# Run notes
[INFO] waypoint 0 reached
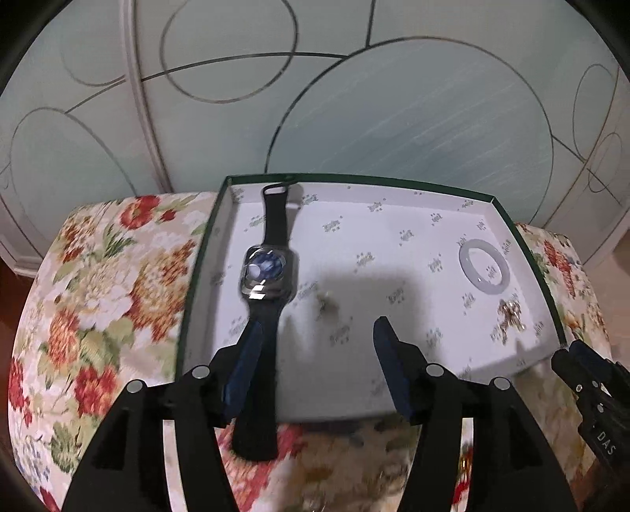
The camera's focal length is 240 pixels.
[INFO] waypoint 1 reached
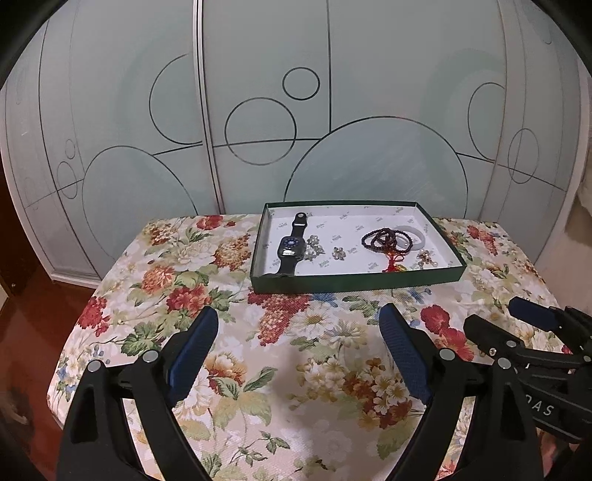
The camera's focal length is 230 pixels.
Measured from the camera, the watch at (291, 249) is 0.355m away.
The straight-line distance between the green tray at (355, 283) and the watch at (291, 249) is 0.116m.
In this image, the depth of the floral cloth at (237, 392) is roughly 0.196m.
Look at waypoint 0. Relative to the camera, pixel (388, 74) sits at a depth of 0.184m.
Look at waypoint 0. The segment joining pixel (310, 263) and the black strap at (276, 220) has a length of 0.049m.
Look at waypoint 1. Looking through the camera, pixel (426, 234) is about 0.409m away.
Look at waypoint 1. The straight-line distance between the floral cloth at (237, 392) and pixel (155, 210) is 0.532m.
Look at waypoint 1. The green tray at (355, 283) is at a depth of 0.294m.
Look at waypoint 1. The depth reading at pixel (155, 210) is 0.528m.
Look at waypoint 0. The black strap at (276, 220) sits 0.209m from the camera.
